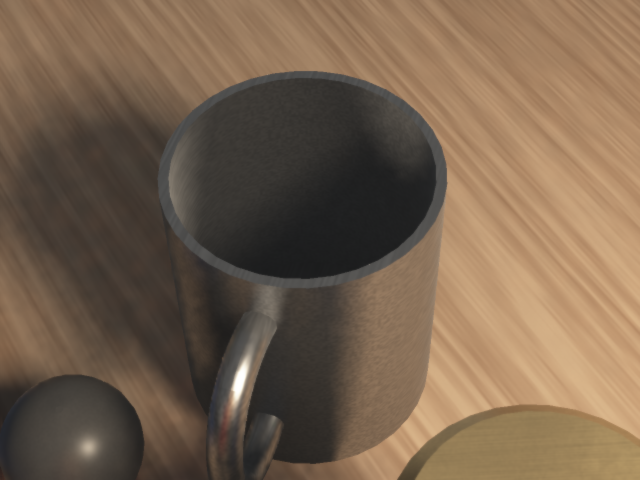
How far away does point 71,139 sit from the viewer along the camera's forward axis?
0.476 metres

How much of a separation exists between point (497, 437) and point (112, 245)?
0.730ft

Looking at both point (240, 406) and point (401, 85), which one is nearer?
point (240, 406)

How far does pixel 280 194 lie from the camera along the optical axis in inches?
15.79

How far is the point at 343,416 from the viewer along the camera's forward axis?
14.46 inches

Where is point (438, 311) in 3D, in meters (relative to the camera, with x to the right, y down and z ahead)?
(0.041, 0.025, 0.423)

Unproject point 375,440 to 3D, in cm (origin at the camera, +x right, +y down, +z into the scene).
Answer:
(1.8, 6.3, 38.8)

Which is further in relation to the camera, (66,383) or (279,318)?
(66,383)

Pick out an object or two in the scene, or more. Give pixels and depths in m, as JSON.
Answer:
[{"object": "mug", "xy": [303, 216], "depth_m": 0.412}]

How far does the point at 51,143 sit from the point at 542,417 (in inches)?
10.82

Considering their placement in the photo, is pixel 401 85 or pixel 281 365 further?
pixel 401 85

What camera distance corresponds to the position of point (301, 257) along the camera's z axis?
0.429 metres

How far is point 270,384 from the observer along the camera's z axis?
1.157 feet

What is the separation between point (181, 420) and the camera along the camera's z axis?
39.8 cm

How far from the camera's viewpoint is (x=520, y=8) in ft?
1.704

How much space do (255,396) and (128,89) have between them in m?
0.179

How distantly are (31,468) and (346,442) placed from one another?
0.096 m

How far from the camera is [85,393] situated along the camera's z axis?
357mm
